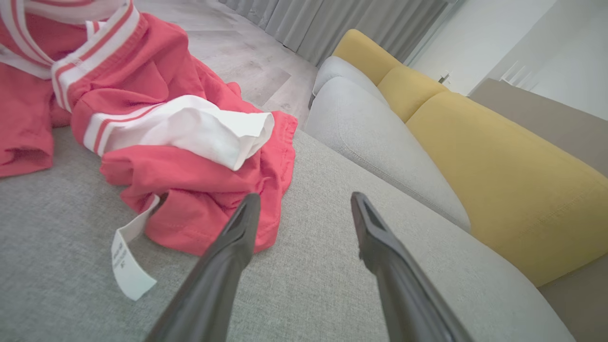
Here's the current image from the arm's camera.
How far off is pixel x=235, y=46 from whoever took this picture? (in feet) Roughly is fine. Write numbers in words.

Six feet.

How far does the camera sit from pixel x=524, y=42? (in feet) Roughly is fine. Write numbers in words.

Five feet.

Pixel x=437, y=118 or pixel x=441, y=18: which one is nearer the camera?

Pixel x=437, y=118.

